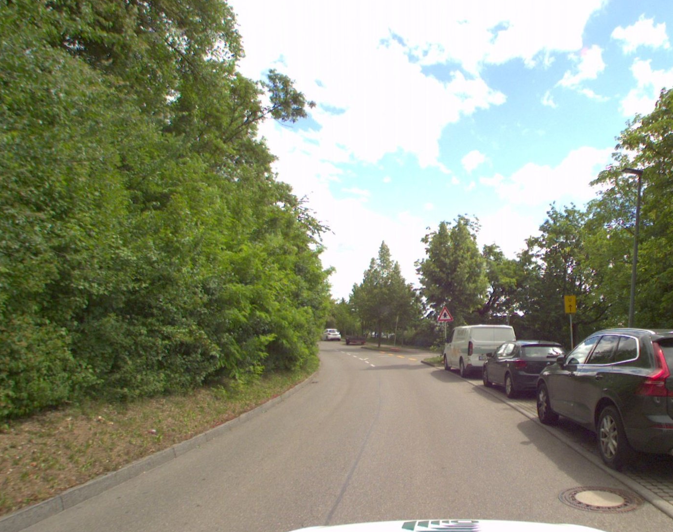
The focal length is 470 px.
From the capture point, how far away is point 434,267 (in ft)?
79.6

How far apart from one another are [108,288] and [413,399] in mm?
7141

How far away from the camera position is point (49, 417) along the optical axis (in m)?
6.29

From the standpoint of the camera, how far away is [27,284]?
6229 millimetres

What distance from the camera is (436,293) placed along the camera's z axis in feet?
78.6

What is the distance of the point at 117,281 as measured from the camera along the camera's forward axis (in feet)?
24.2

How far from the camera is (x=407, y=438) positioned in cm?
705

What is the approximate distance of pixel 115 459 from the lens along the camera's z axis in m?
5.78

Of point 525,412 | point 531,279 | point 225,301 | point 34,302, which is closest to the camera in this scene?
point 34,302

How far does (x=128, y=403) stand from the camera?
7.66 m

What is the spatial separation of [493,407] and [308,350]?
321 inches

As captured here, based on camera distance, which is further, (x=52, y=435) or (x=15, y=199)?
(x=52, y=435)

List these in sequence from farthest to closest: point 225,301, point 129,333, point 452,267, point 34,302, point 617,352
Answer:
point 452,267 → point 225,301 → point 129,333 → point 34,302 → point 617,352

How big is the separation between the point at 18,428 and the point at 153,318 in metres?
3.10

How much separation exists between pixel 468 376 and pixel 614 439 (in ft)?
40.7

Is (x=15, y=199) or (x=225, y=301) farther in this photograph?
(x=225, y=301)

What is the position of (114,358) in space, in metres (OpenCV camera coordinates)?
(-3.14, 1.39, 7.60)

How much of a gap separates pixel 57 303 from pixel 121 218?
141 cm

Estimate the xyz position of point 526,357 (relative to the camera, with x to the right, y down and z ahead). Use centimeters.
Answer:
(464, 214, 1065)

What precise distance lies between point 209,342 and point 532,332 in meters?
40.9

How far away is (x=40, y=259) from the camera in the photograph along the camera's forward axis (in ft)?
23.1

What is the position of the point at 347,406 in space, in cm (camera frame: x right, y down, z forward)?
(30, 328, 1110)

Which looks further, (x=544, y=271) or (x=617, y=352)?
(x=544, y=271)
